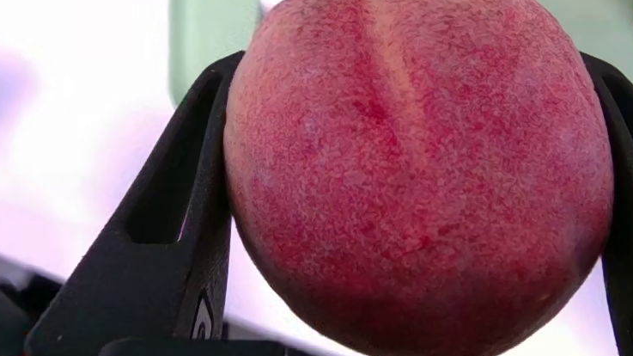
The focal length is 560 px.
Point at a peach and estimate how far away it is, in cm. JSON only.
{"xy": [418, 152], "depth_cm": 7.8}
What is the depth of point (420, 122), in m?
0.080
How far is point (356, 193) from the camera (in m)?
0.077
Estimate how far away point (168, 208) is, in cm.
8.8
